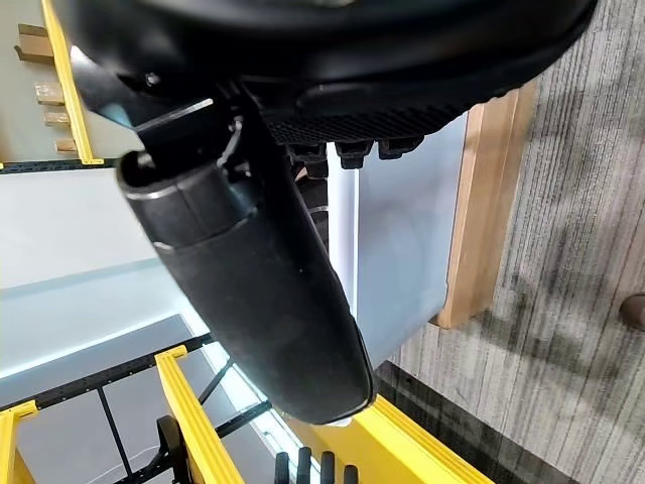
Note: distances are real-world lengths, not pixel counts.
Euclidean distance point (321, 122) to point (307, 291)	1.5 in
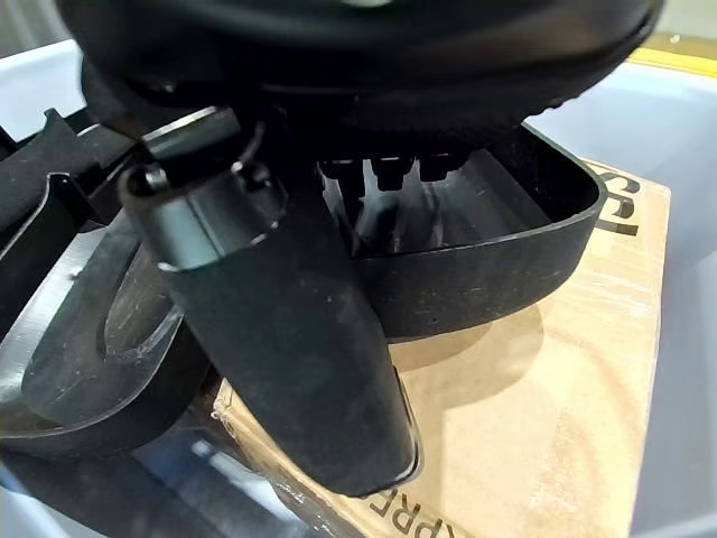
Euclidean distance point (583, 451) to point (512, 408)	0.9 in
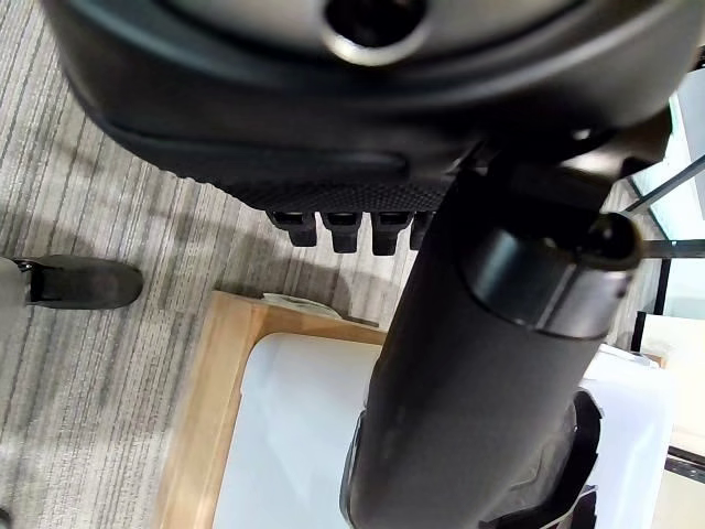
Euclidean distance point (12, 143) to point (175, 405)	15.4 in
